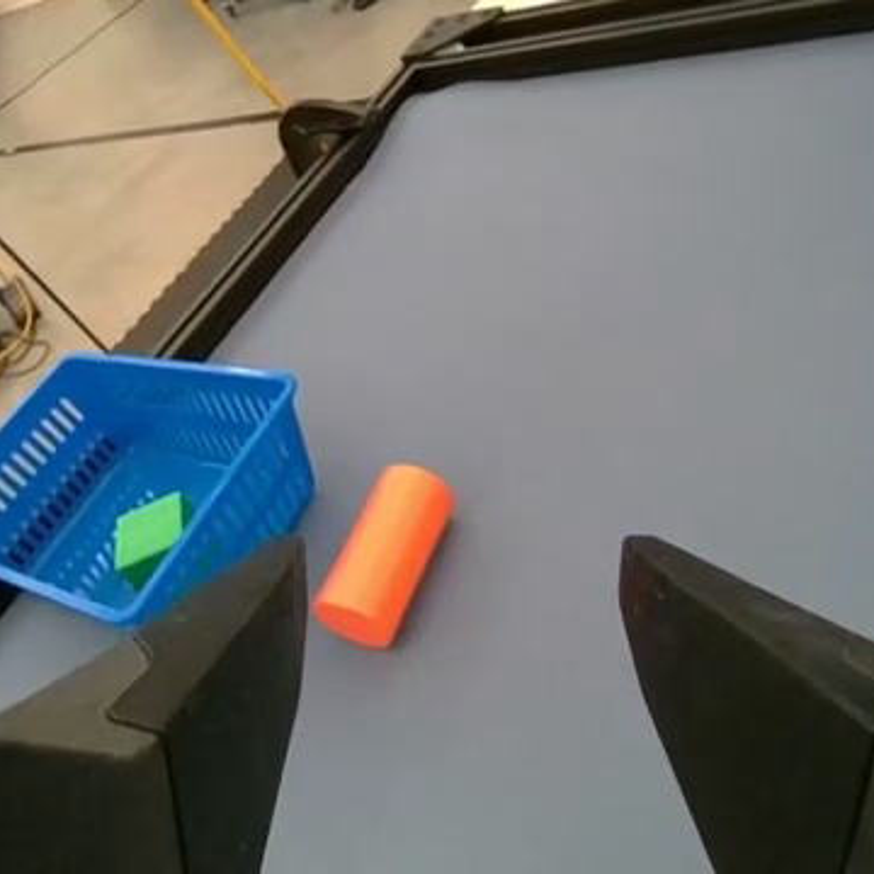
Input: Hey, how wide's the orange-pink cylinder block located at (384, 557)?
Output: 3.1 centimetres
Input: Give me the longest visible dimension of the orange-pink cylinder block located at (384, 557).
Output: 6.7 centimetres
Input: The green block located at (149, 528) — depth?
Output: 31.9 centimetres
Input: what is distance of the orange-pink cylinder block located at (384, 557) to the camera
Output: 27.2 centimetres
